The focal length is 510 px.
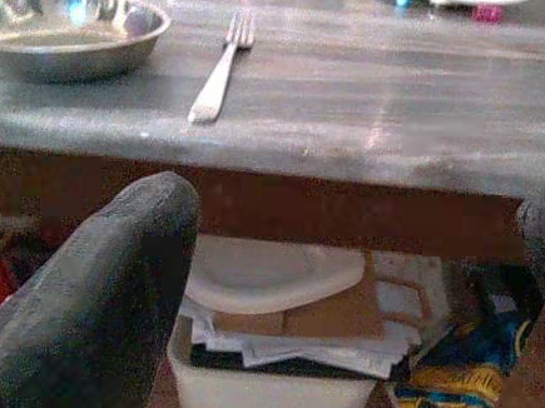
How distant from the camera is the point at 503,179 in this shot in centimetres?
27.7

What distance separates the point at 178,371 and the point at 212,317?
10.7cm

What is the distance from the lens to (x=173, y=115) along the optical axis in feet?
0.982

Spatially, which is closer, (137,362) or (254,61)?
(137,362)

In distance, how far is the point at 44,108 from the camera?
0.975ft

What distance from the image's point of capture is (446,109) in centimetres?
33.8

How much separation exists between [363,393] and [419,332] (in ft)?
0.411

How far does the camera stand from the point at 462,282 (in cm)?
107.5

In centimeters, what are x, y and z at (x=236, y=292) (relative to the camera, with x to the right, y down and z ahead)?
(-5.3, 13.1, 77.6)

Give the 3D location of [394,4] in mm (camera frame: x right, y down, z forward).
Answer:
(149, -247, 601)

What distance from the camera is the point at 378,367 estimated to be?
29.19 inches

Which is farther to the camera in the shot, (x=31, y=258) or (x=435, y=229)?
(x=31, y=258)

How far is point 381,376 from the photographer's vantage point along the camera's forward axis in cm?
74.4

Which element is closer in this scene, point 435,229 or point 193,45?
point 435,229

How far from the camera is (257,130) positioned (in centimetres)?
29.1

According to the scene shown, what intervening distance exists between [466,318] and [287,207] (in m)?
0.742

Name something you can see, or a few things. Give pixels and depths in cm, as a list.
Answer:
- fork (219, 69): 35.6 cm
- dish (46, 29): 37.0 cm

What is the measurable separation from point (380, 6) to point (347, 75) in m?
0.263
